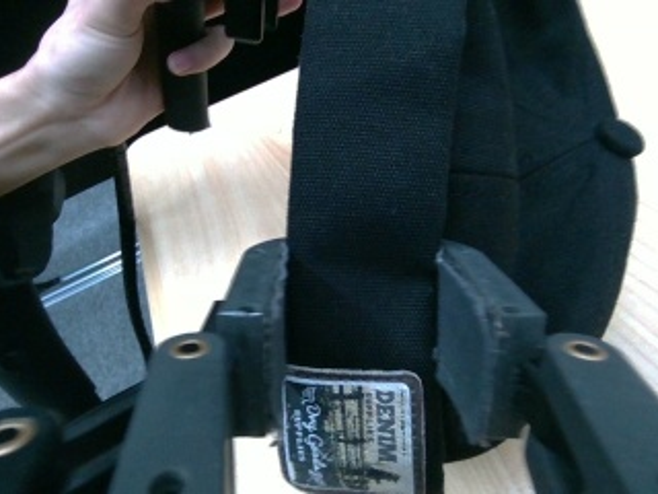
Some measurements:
What depth would a depth sensor at the camera report for the woven label at pixel (x=352, y=418)?
=> 9 centimeters
distance from camera to the spot at (x=169, y=157)?
=> 37 centimeters
If I'm looking through this camera, how far away is the spot at (x=601, y=27)?
=> 35 centimeters
Judging by depth only, is the spot at (x=609, y=332) nearer to the viewer than the spot at (x=227, y=136)? Reply YES or NO.
=> YES
Compute the depth of the spot at (x=262, y=301) in camera coordinates.
=> 8 centimeters
